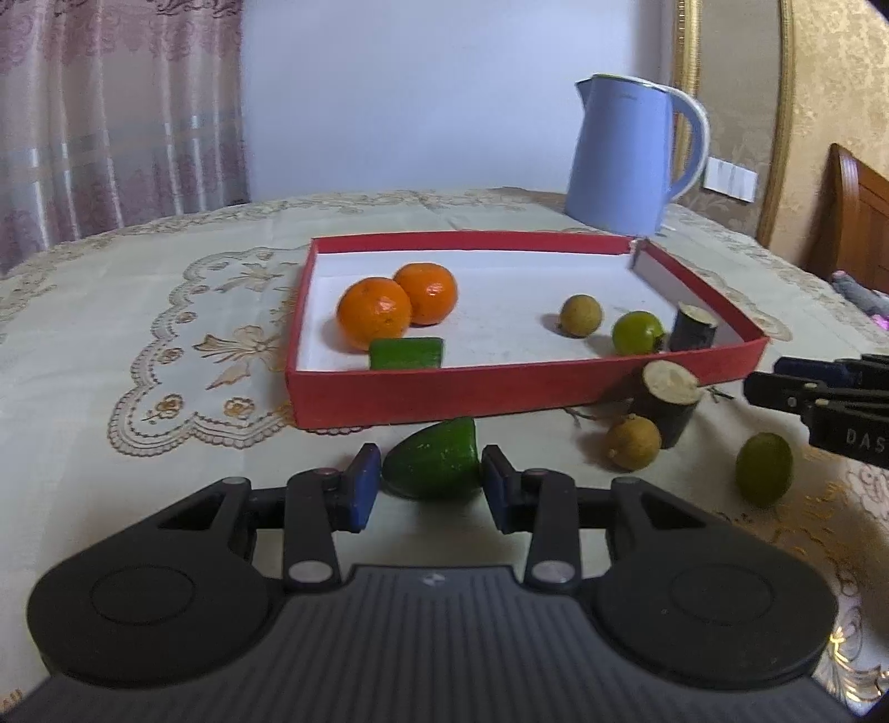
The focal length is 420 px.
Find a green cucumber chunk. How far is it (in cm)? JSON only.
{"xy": [405, 352], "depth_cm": 19.1}
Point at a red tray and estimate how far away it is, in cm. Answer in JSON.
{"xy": [421, 392], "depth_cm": 18.6}
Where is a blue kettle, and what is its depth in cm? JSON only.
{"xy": [628, 156], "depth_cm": 47.9}
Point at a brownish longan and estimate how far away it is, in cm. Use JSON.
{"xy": [580, 316], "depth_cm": 26.2}
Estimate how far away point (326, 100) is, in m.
1.02
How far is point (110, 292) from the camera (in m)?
0.31
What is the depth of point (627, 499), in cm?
8.2
